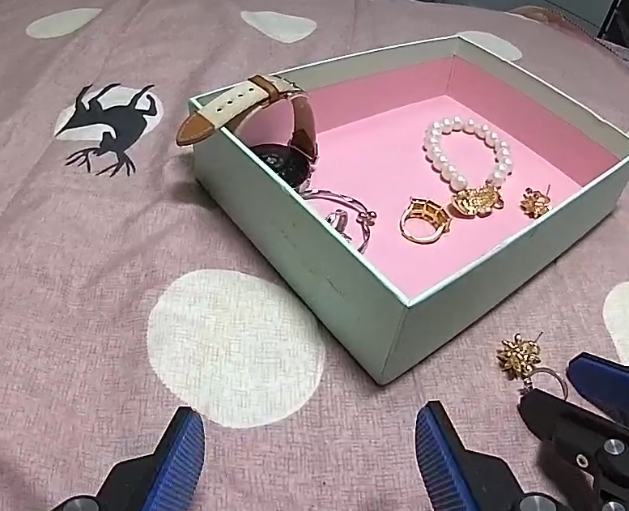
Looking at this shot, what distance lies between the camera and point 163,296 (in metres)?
0.190

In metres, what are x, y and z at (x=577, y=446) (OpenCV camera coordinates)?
(0.088, 0.062, 0.139)

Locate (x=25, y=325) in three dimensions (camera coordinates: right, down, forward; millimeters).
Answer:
(-112, 26, 168)

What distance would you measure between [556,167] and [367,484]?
237 mm

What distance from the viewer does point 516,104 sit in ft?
0.969

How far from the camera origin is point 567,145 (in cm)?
27.6

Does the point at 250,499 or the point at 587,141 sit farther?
the point at 587,141

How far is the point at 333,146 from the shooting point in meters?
0.282

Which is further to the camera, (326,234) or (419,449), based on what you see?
(326,234)

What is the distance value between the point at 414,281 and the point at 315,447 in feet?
0.299

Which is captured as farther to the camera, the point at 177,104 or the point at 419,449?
the point at 177,104

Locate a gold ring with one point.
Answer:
[424, 219]

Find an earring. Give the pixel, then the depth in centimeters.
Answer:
(536, 200), 25.9 centimeters

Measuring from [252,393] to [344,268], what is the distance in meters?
0.055

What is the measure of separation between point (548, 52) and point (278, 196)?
397 millimetres

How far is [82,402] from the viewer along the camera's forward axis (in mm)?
152

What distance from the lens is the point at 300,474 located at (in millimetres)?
150

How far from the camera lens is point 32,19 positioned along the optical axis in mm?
370

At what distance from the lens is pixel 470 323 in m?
0.197

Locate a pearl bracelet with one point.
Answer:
(464, 158)
